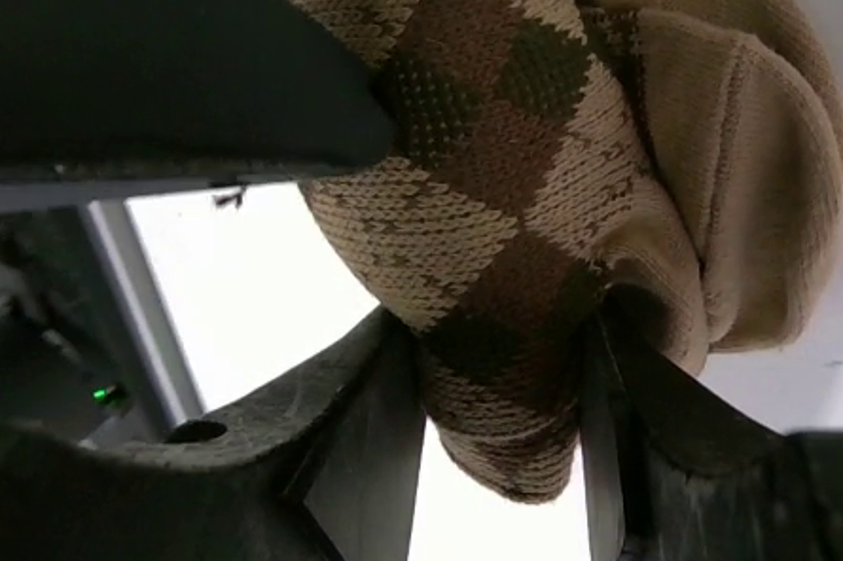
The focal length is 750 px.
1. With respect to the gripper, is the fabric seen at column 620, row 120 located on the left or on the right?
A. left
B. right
B.
